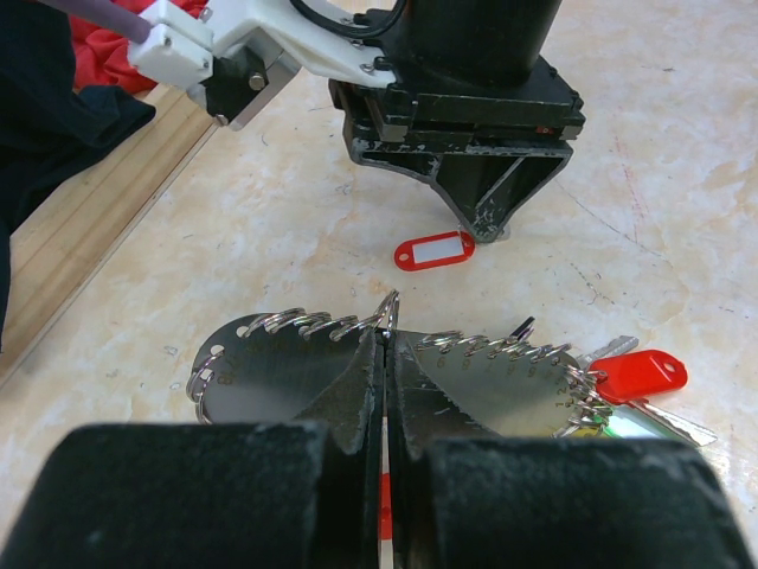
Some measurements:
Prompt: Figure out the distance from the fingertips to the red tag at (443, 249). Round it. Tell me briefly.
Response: The red tag at (443, 249) lies roughly 14 centimetres from the fingertips.

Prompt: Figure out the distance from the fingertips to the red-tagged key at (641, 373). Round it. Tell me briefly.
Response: The red-tagged key at (641, 373) lies roughly 13 centimetres from the fingertips.

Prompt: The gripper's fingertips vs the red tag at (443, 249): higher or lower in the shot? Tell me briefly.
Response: In the shot, the gripper's fingertips appear lower than the red tag at (443, 249).

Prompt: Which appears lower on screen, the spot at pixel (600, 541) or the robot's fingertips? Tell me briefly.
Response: In the frame, the spot at pixel (600, 541) appears lower than the robot's fingertips.

